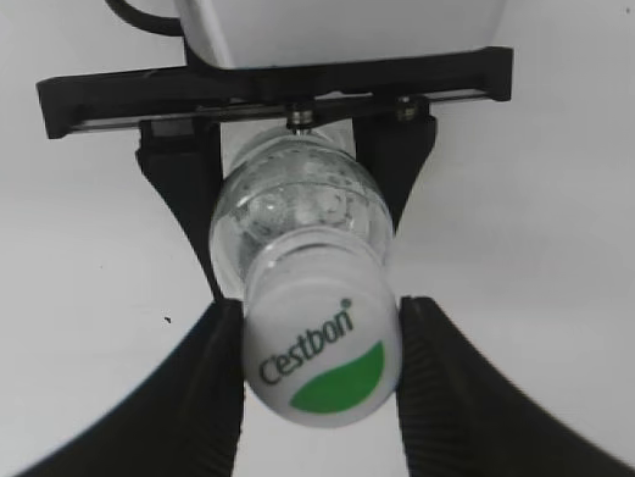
Question: Find the distance between the spot at x=93, y=98 and the camera. Answer in centimeters. Say it as you would aloud.
Answer: Twenty centimetres

Question: What is the Euclidean distance between the spot at x=230, y=198 and the spot at x=536, y=399? Answer in centimeters. Say it as you would aloud.
Answer: Twenty-three centimetres

Question: Find the distance between the spot at x=133, y=104 and the camera. Answer in centimeters. Say it as you would aloud.
Answer: Twenty centimetres

Question: Verify: the spot at x=311, y=34 has smaller depth from the camera than the spot at x=536, y=399.
Answer: Yes

Question: Tell me the distance from the camera to the spot at x=230, y=198. Answer in centimeters. Say it as you would aloud.
Answer: Eighteen centimetres

Question: Is the spot at x=289, y=372 nearer to the camera than the spot at x=191, y=127, or the other way round?
Answer: The spot at x=289, y=372

Question: how far apart the spot at x=191, y=127 and the spot at x=311, y=34
Answer in centimeters. Say it as you would aloud.
Answer: Nine centimetres

